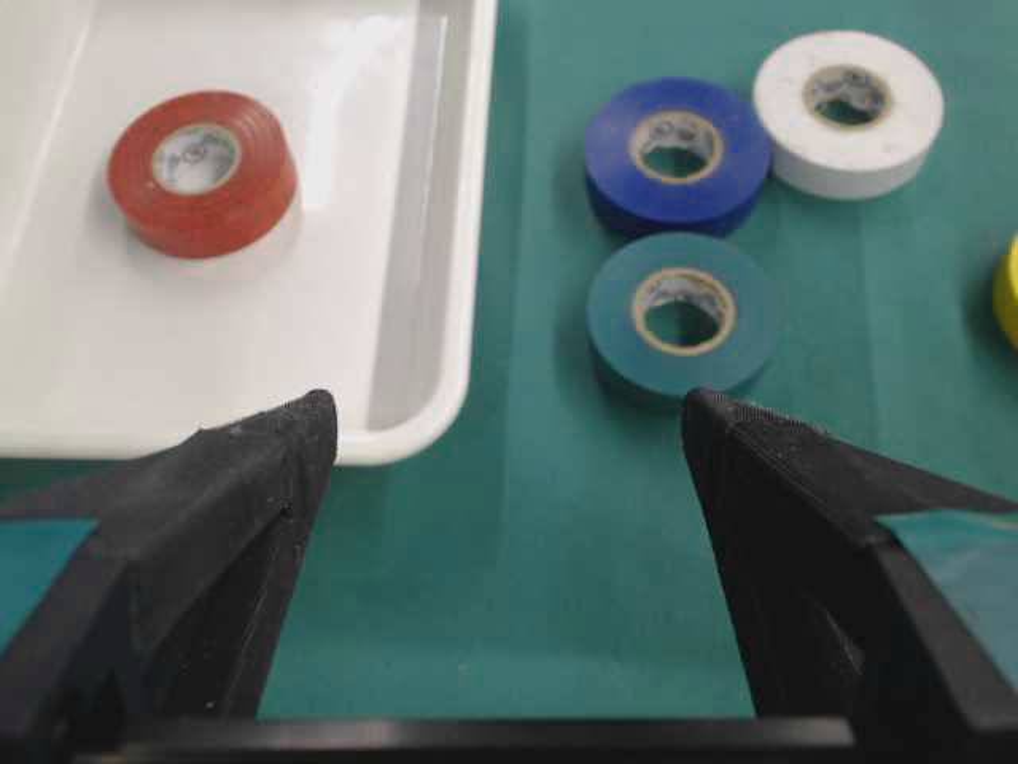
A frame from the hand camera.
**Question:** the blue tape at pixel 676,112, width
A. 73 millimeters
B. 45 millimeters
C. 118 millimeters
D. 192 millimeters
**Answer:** A. 73 millimeters

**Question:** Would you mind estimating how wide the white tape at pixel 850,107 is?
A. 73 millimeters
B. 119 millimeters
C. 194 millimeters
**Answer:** A. 73 millimeters

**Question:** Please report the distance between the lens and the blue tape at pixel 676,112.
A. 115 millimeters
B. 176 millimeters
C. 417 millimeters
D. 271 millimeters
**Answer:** C. 417 millimeters

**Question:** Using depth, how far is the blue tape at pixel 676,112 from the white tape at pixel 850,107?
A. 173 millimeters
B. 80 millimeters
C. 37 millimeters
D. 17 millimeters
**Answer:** B. 80 millimeters

